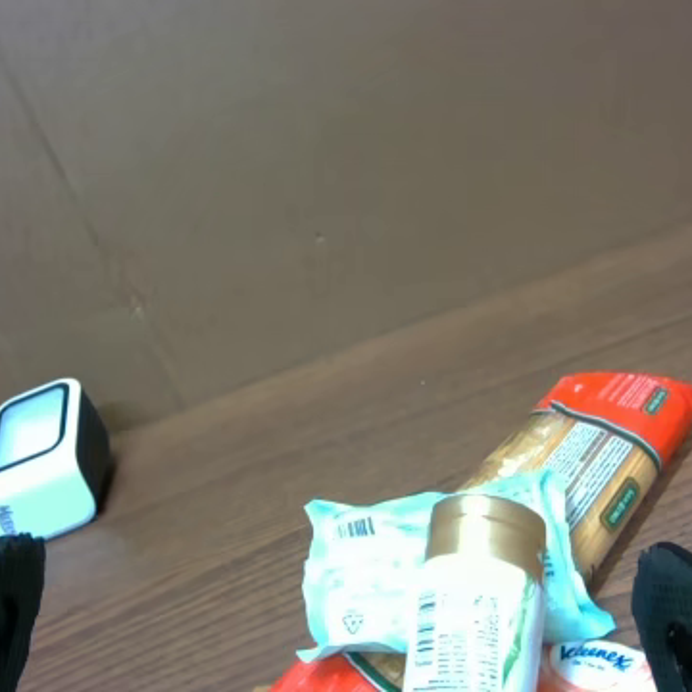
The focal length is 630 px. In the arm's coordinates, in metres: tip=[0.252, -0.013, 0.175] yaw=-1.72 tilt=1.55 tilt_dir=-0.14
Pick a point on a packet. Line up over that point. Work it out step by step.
Packet: pixel (368, 546)
Where the gripper would land: below the image
Gap right in the image ≈ -0.037 m
Gap up in the image ≈ 0.149 m
Image right, in the arm's axes = (cos(yaw), sin(yaw)) = (cos(-1.72), sin(-1.72)) = (-0.149, -0.989)
Image up, in the arm's axes = (-sin(yaw), cos(yaw)) = (0.989, -0.149)
Move = gap right * image right + gap up * image up = -0.037 * (-0.149, -0.989) + 0.149 * (0.989, -0.149) = (0.153, 0.014) m
Target = tip + move = (0.252, -0.013) + (0.153, 0.014) = (0.405, 0.001) m
Distance to move = sqrt(0.153^2 + 0.014^2) = 0.154 m
Lined up to begin with (within 0.02 m)? 0.154 >= 0.02, so no
